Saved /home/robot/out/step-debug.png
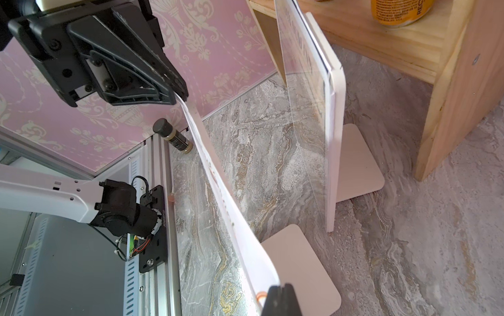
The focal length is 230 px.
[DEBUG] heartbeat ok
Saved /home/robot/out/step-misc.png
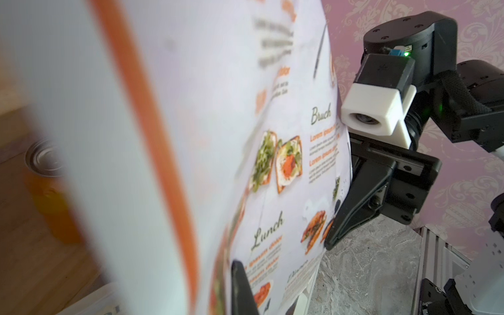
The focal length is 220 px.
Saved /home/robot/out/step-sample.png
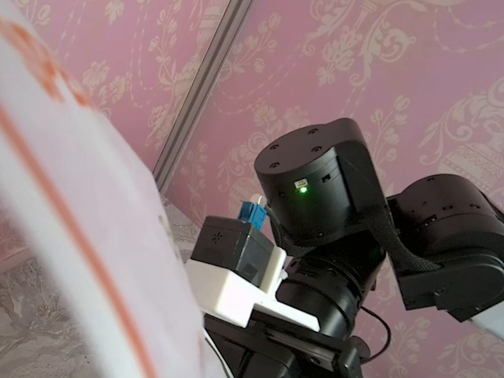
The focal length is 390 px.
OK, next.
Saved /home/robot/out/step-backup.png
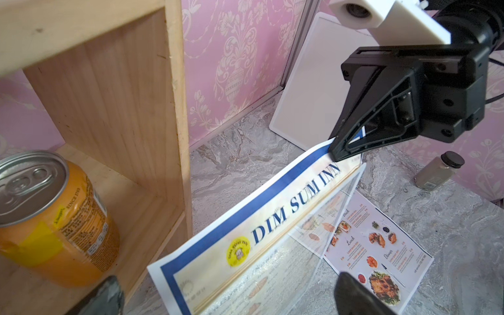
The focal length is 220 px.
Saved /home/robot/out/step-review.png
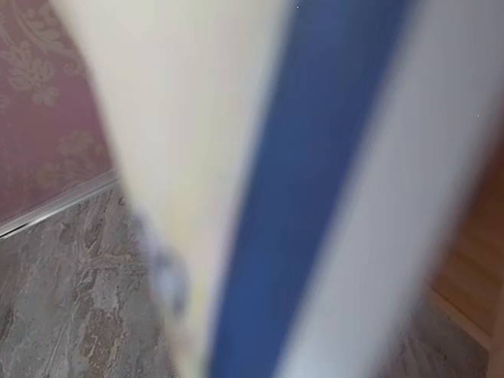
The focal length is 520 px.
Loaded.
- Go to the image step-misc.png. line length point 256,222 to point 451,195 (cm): 91
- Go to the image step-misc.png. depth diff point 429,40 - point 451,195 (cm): -56
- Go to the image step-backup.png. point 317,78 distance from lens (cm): 60
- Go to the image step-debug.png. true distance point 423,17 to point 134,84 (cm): 31
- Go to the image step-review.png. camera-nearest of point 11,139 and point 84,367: point 84,367
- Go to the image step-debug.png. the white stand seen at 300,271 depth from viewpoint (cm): 37
